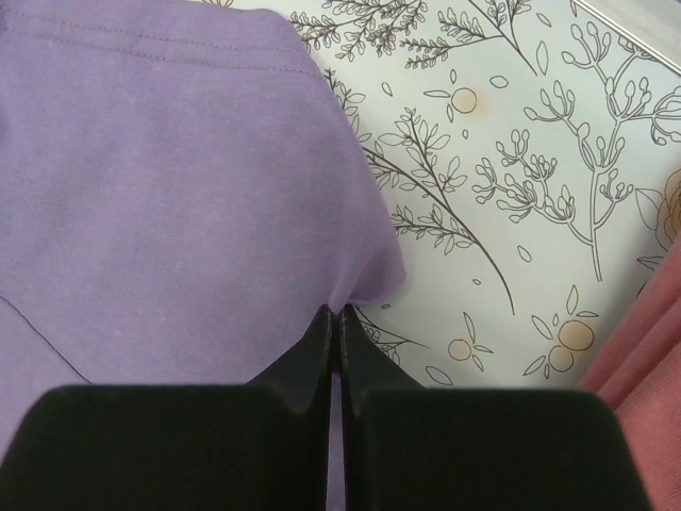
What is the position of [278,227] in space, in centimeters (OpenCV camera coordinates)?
(-2.3, -1.2, 15.1)

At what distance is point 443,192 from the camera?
15.0 centimetres

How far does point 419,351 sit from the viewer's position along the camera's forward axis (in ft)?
0.504

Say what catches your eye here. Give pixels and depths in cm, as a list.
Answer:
- purple cloth [160, 170]: 15.2 cm

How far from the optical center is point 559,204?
14.9 cm

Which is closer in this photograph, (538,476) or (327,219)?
(538,476)

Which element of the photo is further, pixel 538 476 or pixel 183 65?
pixel 183 65

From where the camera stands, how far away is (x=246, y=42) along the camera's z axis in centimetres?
14.9

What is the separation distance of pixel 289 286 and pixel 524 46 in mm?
119

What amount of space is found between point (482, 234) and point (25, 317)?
0.578 ft

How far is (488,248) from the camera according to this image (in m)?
0.151

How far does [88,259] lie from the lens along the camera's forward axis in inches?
6.15

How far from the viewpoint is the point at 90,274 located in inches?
6.16

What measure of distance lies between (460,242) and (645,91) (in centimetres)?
8.3

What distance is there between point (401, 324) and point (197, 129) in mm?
103

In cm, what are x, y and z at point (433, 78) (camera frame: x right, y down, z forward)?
(3.3, -6.5, 14.8)

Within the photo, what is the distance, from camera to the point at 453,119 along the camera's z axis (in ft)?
0.487
